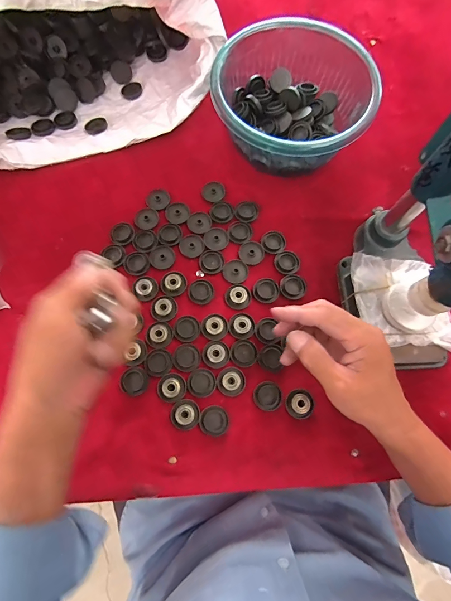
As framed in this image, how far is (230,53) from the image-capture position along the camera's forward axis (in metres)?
0.417

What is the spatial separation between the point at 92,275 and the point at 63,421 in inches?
4.57

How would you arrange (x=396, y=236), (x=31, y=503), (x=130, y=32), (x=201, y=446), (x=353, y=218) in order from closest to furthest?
(x=31, y=503), (x=201, y=446), (x=396, y=236), (x=353, y=218), (x=130, y=32)

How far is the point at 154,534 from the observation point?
0.459 meters

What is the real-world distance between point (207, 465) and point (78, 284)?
0.240 meters

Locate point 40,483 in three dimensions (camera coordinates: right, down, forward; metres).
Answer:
(-0.140, 0.138, 0.238)

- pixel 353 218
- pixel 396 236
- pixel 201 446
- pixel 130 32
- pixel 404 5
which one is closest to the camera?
pixel 201 446

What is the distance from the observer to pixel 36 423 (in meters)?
0.228

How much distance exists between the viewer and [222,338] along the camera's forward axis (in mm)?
393

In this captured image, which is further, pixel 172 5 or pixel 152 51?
pixel 152 51

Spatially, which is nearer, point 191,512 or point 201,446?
point 201,446

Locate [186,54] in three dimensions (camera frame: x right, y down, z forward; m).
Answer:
(-0.065, -0.405, 0.519)

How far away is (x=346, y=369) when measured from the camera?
0.886 feet

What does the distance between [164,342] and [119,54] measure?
463mm

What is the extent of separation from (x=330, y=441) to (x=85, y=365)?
279 mm

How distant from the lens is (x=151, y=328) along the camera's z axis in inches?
15.16

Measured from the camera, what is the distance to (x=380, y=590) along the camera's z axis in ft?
0.944

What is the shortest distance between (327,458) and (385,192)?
36.8 cm

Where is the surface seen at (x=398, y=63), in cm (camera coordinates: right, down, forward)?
(29.3, -40.0, 53.3)

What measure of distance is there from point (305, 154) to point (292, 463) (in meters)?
0.371

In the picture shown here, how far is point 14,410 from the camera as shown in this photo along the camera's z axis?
8.79 inches

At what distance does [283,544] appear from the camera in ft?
1.140

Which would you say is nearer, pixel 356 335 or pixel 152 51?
pixel 356 335
